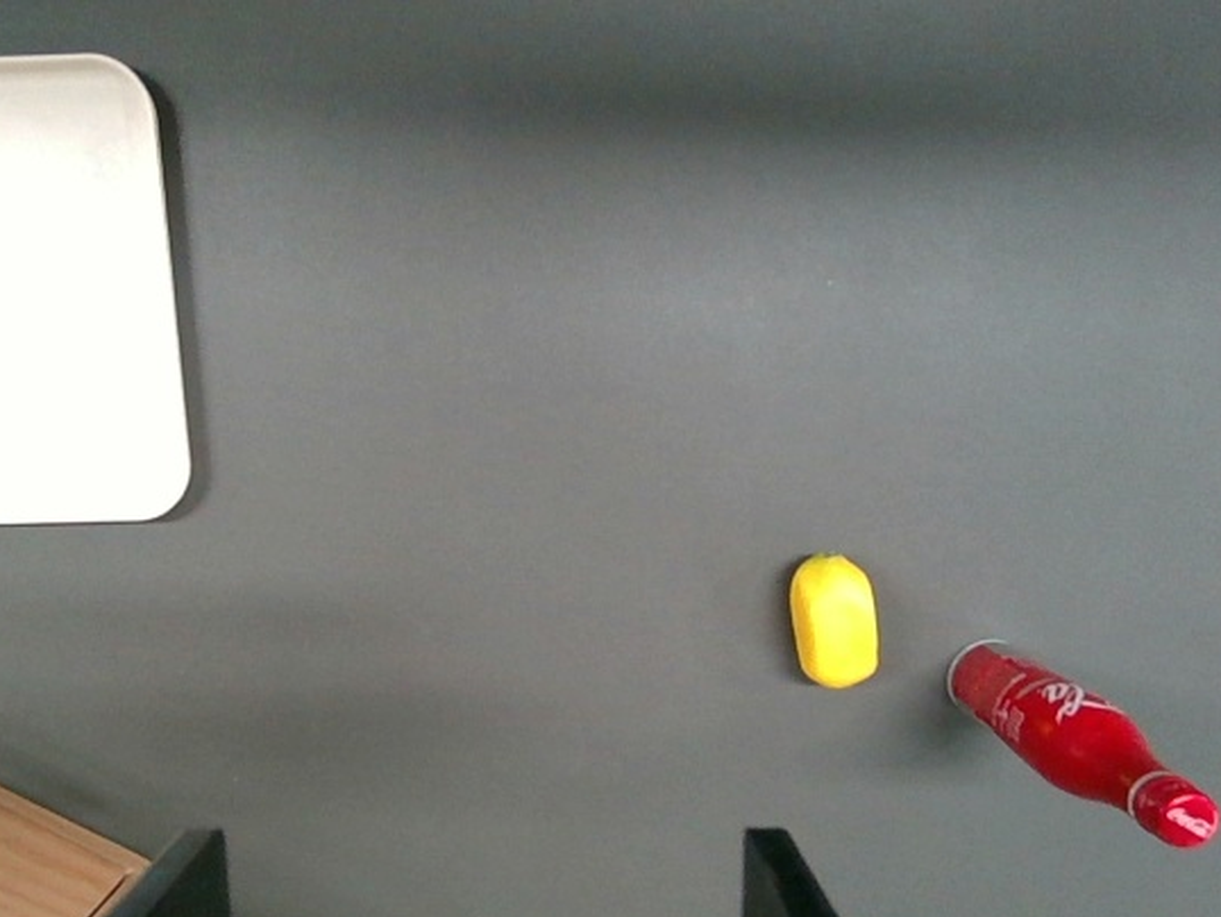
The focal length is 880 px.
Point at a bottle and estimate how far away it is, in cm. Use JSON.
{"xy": [1072, 736], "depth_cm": 43.4}
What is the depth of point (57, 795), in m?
0.576
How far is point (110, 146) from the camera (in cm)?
49.7
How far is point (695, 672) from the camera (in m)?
0.559
